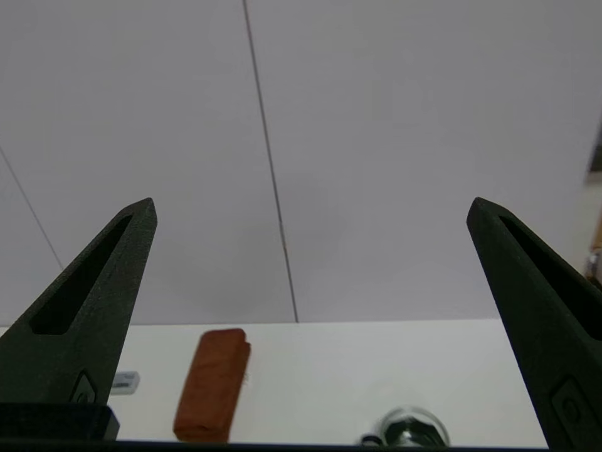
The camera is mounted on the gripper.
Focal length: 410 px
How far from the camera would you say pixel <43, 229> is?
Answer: 65.3 centimetres
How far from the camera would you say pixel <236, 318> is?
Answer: 73.4 centimetres
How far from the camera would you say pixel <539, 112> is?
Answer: 51.1 centimetres
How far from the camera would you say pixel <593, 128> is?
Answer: 52.0 centimetres
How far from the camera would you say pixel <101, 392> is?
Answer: 7.9 centimetres
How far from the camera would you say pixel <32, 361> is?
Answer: 6.3 centimetres
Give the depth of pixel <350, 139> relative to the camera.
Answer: 54.0 centimetres
